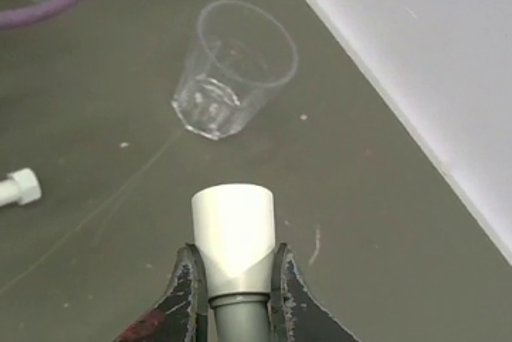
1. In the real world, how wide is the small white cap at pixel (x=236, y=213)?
0.8 inches
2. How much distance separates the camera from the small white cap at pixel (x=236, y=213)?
5.5 inches
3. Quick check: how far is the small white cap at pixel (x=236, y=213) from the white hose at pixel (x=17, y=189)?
10.8 inches
